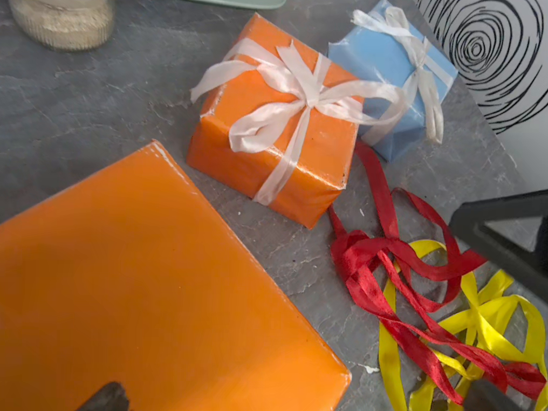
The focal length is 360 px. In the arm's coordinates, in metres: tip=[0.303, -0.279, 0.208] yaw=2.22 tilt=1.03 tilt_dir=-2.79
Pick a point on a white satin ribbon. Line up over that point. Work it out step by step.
White satin ribbon: at (285, 73)
Where the gripper would land: (203, 396)
Gap right in the picture ≈ 0.050 m
Gap up in the picture ≈ 0.236 m
Picture right, in the arm's axes = (cos(yaw), sin(yaw)) = (cos(2.22), sin(2.22)) = (-0.605, 0.797)
Picture up, in the arm's axes = (-sin(yaw), cos(yaw)) = (-0.797, -0.605)
Move = gap right × picture right + gap up × picture up = 0.050 × (-0.605, 0.797) + 0.236 × (-0.797, -0.605) = (-0.218, -0.103) m
Target = tip + move = (0.303, -0.279) + (-0.218, -0.103) = (0.085, -0.382) m
Distance to move = √((-0.218)² + (-0.103)²) = 0.241 m
Lined up already (within 0.02 m)? 0.241 ≥ 0.02, so no
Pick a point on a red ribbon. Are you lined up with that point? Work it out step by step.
Red ribbon: at (361, 252)
Where the gripper would land: (203, 396)
Gap right in the picture ≈ 0.164 m
Gap up in the picture ≈ 0.118 m
Picture right, in the arm's axes = (cos(yaw), sin(yaw)) = (cos(2.22), sin(2.22)) = (-0.605, 0.797)
Picture up, in the arm's axes = (-sin(yaw), cos(yaw)) = (-0.797, -0.605)
Move = gap right × picture right + gap up × picture up = 0.164 × (-0.605, 0.797) + 0.118 × (-0.797, -0.605) = (-0.193, 0.059) m
Target = tip + move = (0.303, -0.279) + (-0.193, 0.059) = (0.110, -0.220) m
Distance to move = √((-0.193)² + 0.059²) = 0.202 m
Lined up (within 0.02 m)? 0.202 ≥ 0.02, so no
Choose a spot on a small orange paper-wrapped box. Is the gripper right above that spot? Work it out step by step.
Small orange paper-wrapped box: at (282, 113)
Where the gripper would land: (203, 396)
Gap right in the picture ≈ 0.049 m
Gap up in the picture ≈ 0.197 m
Picture right, in the arm's axes = (cos(yaw), sin(yaw)) = (cos(2.22), sin(2.22)) = (-0.605, 0.797)
Picture up, in the arm's axes = (-sin(yaw), cos(yaw)) = (-0.797, -0.605)
Move = gap right × picture right + gap up × picture up = 0.049 × (-0.605, 0.797) + 0.197 × (-0.797, -0.605) = (-0.187, -0.080) m
Target = tip + move = (0.303, -0.279) + (-0.187, -0.080) = (0.116, -0.359) m
Distance to move = √((-0.187)² + (-0.080)²) = 0.203 m
Lined up (within 0.02 m)? 0.203 ≥ 0.02, so no
